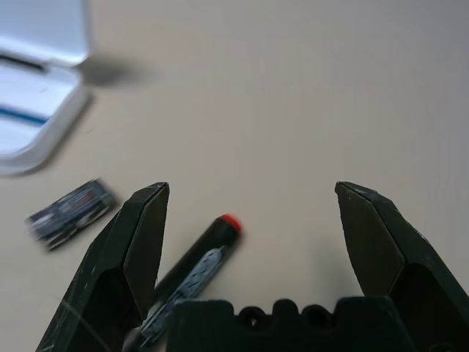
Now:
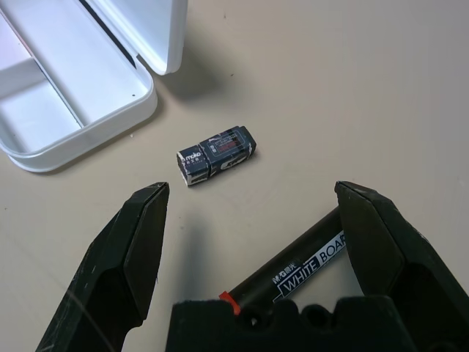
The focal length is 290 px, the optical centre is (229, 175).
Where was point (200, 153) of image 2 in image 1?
[52, 214]
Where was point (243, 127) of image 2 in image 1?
[98, 180]
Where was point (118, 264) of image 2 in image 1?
on the gripper
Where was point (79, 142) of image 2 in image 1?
out of view
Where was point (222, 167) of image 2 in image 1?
[81, 224]
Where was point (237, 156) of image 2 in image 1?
[96, 208]
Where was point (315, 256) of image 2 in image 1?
[181, 287]
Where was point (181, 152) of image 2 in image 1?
[29, 218]
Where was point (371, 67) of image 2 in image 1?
[219, 106]
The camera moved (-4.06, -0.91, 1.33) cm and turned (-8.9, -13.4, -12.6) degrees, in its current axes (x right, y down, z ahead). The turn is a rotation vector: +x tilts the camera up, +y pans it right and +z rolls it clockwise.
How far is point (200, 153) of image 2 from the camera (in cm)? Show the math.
In image 1: (52, 214)
Lens distortion: small
With the camera's turn undone = (52, 214) rotated by (8.9, 13.4, 12.6) degrees = (135, 139)
Parallax in x = 135 − 200 = -65 px
Pixels from centre = 135 − 229 = -94 px
Depth = (focal length × move right − pixels from centre × move ahead) / parallax = (290 × (-4.06) − (-94) × 1.33) / (-65) = (-1177.4 − (-125.02)) / (-65) = -1052.38 / (-65) = 16.2 cm
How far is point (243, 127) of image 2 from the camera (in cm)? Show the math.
In image 1: (98, 180)
Lens distortion: small
With the camera's turn undone = (98, 180) rotated by (8.9, 13.4, 12.6) degrees = (178, 116)
Parallax in x = 178 − 243 = -65 px
Pixels from centre = 178 − 229 = -51 px
Depth = (focal length × move right − pixels from centre × move ahead) / parallax = (290 × (-4.06) − (-51) × 1.33) / (-65) = (-1177.4 − (-67.83)) / (-65) = -1109.57 / (-65) = 17.1 cm
